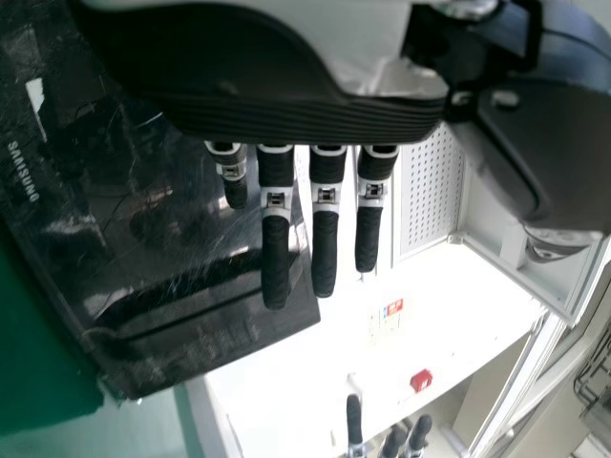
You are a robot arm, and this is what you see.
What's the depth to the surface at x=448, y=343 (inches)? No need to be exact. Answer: 53 in.
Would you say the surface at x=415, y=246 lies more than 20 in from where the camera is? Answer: yes
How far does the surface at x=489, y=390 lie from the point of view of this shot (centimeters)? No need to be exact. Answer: That's 212 cm.
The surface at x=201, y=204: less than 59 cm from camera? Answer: yes
